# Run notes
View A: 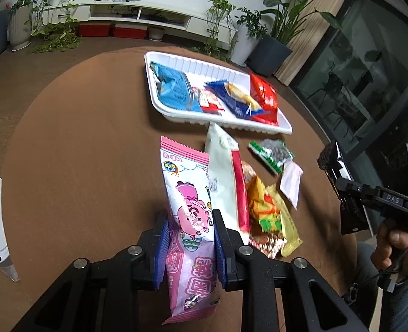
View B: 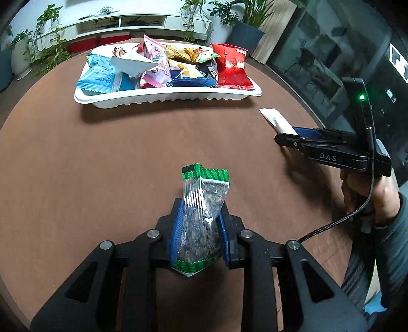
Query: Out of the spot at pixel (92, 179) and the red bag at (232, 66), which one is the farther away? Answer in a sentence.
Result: My answer is the red bag at (232, 66).
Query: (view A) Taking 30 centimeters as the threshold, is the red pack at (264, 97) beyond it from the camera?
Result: Yes
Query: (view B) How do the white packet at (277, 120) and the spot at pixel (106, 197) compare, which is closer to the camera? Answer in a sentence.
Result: The spot at pixel (106, 197) is nearer the lens.
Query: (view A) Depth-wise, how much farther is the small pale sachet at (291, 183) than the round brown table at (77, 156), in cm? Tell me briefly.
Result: Approximately 10.8 centimeters.
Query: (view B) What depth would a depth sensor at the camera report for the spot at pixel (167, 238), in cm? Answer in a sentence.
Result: I'd say 7.7 centimeters.
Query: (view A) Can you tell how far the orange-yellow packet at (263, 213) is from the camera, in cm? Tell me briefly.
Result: About 20.1 centimeters.
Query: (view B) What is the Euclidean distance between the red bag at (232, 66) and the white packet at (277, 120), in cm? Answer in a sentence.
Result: They're about 11.6 centimeters apart.
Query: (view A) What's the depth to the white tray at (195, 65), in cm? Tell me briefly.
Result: Roughly 39.3 centimeters from the viewpoint.
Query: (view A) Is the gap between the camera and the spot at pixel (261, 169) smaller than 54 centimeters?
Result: Yes
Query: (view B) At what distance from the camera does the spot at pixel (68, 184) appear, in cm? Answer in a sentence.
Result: It's 11.1 centimeters away.
